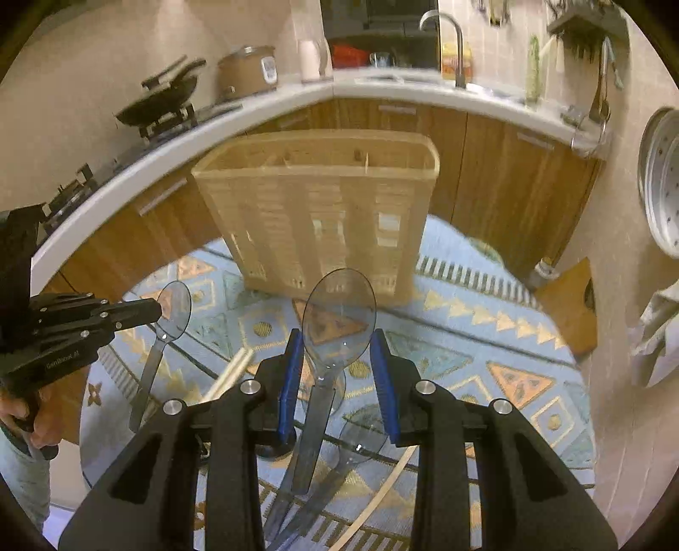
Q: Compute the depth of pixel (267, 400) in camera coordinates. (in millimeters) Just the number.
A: 75
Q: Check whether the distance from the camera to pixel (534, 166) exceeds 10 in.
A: Yes
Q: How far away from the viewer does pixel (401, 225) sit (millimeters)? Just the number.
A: 181
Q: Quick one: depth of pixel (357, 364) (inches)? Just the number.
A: 8.7
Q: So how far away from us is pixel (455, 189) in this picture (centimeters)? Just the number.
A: 90.5
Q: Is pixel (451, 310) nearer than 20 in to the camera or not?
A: Yes
